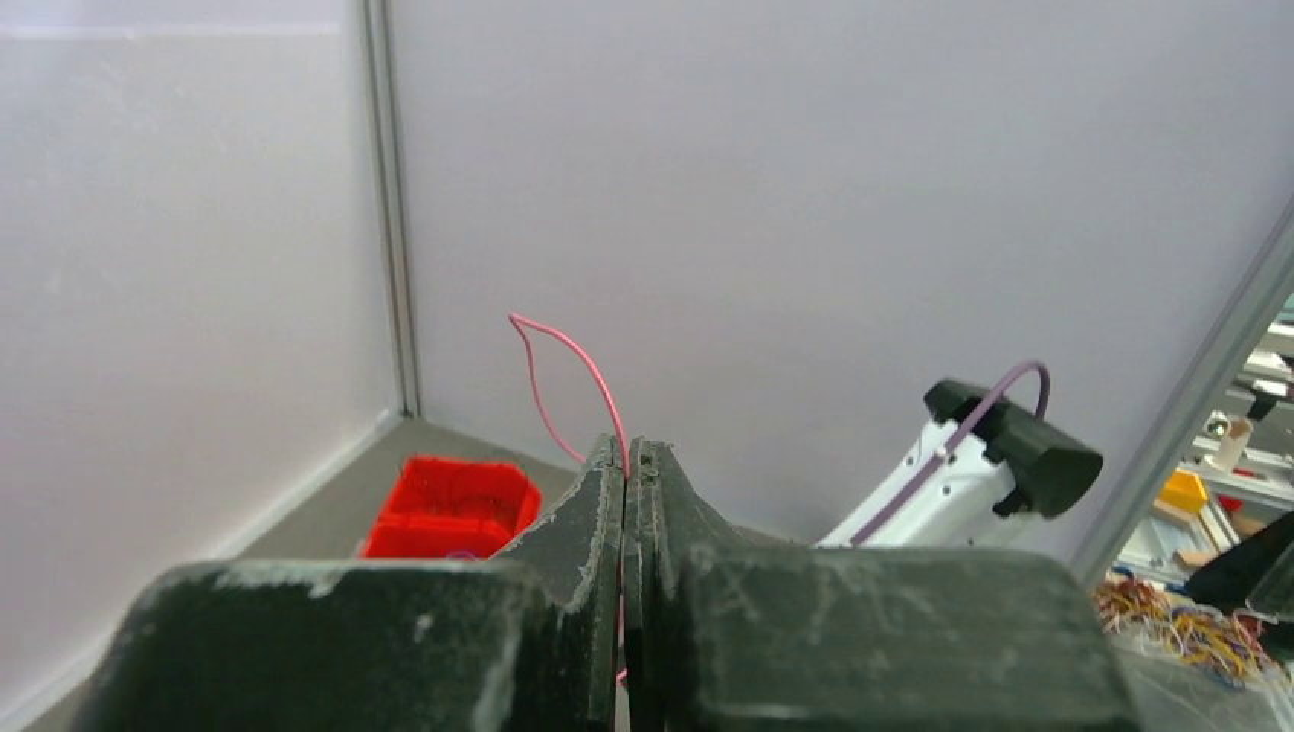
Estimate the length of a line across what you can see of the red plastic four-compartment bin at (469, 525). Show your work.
Physical span ≈ 19.3 cm
Opposite edges: (383, 507), (537, 507)
Apparent span = 537 - 383 = 154 px
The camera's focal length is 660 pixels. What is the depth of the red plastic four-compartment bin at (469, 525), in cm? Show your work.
Distance from the camera = focal length · physical span / apparent span = 660 · 19.3 / 154 = 82.7 cm
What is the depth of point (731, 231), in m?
0.81
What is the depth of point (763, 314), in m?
0.84
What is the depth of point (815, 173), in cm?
74.8
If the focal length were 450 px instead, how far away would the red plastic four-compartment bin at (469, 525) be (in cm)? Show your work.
Distance from the camera = focal length · physical span / apparent span = 450 · 19.3 / 154 = 56.4 cm
